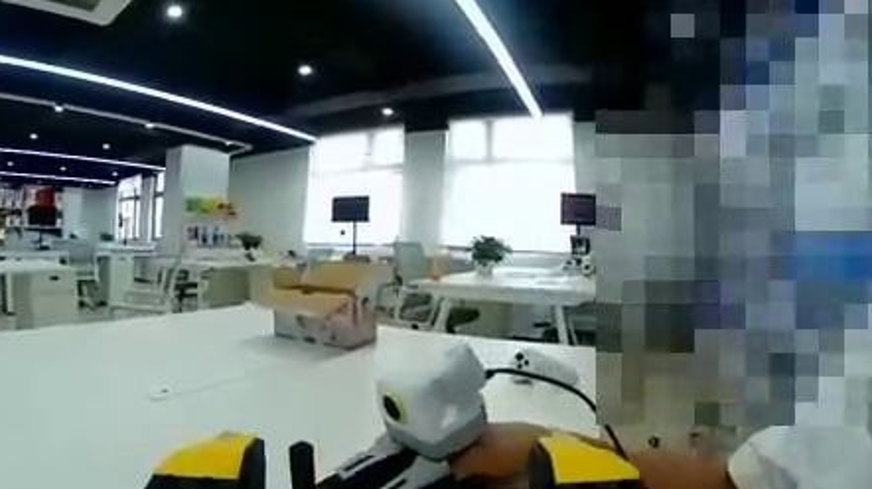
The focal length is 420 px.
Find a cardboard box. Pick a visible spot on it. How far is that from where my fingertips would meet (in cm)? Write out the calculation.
Where the fingertips would meet: pixel (387, 404), depth ≈ 12.4 cm
Cardboard box: pixel (322, 306), depth ≈ 88.7 cm
Forward = object depth − fingertip depth = 88.7 − 12.4 = 76.3 cm
Right of the fingertips ≈ -15.6 cm
Down from the fingertips ≈ 8.6 cm
Total distance = √(forward² + right² + down²) = √(76.3² + (-15.6)² + 8.6²) = 78.4 cm
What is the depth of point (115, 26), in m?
2.61
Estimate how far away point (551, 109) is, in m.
4.59
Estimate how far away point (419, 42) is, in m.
3.58
